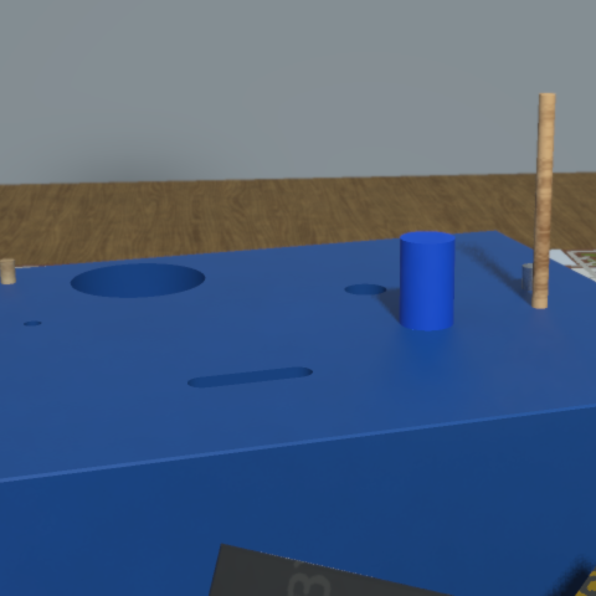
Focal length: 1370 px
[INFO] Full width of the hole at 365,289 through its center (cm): 1.1 cm
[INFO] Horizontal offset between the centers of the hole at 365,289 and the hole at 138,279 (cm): 6.2 cm
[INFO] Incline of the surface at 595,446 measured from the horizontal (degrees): 90 degrees
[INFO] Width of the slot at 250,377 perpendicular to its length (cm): 0.7 cm
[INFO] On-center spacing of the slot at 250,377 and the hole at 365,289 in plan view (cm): 7.5 cm
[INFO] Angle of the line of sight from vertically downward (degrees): 74 degrees
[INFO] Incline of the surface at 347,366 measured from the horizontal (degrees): 0 degrees
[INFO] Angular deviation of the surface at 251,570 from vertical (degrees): 30 degrees
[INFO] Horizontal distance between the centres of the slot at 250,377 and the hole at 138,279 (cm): 8.8 cm
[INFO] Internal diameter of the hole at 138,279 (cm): 3.6 cm
